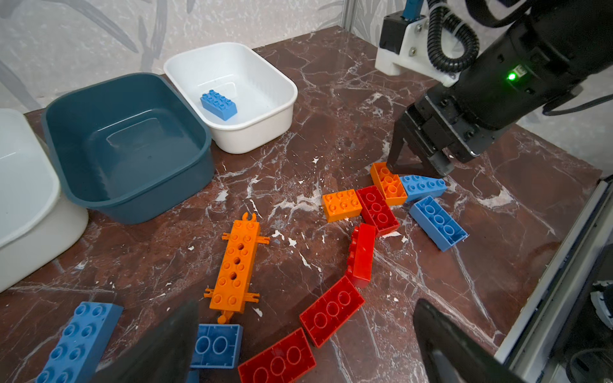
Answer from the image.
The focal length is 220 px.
> In the left-right direction, how far is the red lego seen at (337, 305) from the fingers? No need to be exact. Tell me briefly.
My estimate is 3 centimeters right.
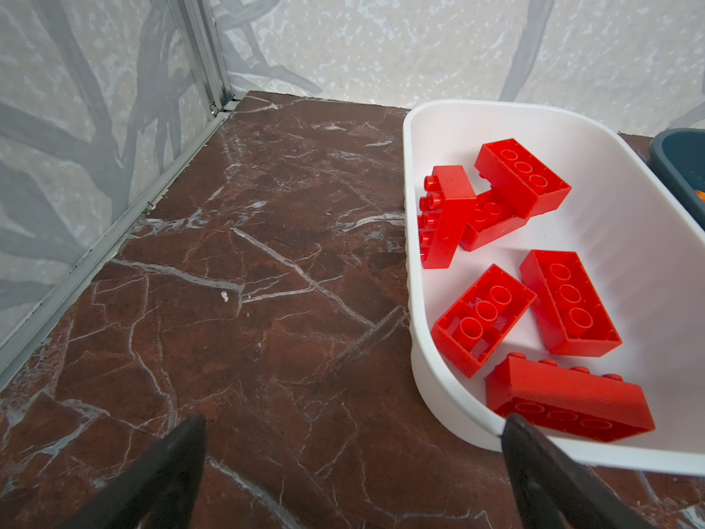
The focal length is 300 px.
> In the left-right direction, how far is the red lego seen at (571, 401) from the fingers? No need to be exact. Tell me briefly.
My estimate is 10 centimeters right.
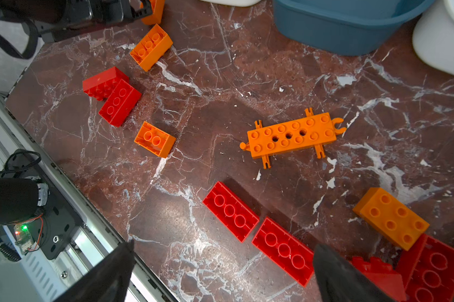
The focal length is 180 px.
> In the left-right direction, how far is the shorter orange brick seen at (156, 42) from the fingers? No need to be exact. Tell me briefly.
My estimate is 10 centimeters left.
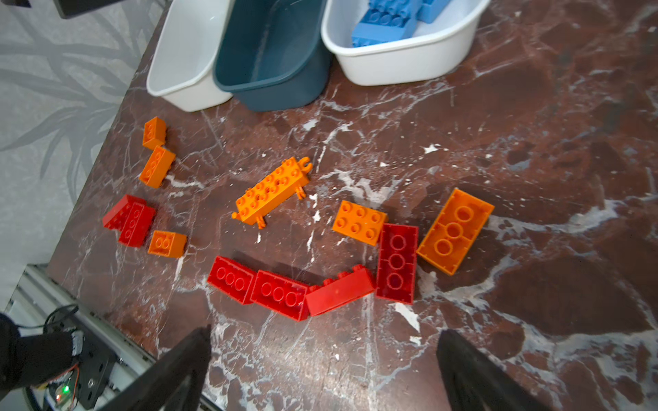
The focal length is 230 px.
> In the left-right direction, how far is the shorter orange brick seen at (167, 243) from the fingers? No need to be exact. Tell me briefly.
My estimate is 22 centimeters left.
